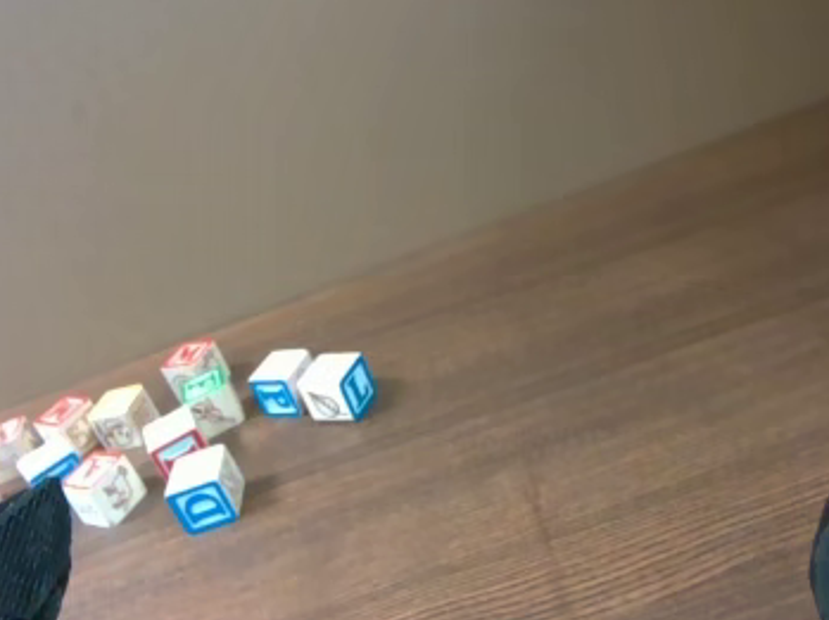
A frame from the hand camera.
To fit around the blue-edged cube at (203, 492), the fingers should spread 3.9 cm.
